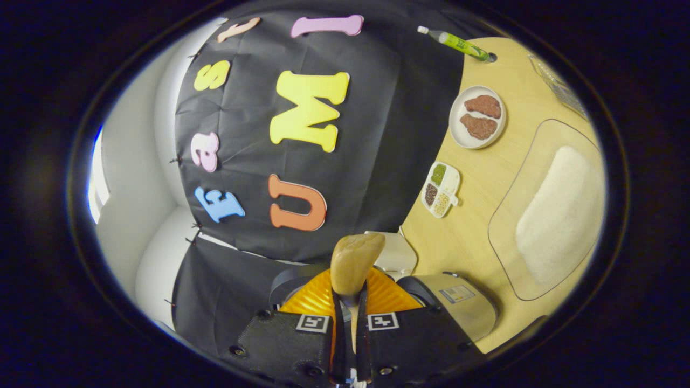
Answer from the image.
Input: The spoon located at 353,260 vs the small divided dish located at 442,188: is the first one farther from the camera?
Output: No
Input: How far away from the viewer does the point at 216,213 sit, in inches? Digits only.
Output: 33.8
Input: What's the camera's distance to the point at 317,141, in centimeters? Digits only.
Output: 63.4
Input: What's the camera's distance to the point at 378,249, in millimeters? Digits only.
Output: 99
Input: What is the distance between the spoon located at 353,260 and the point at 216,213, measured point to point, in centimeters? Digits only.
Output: 112.9
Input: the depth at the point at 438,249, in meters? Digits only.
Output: 0.431
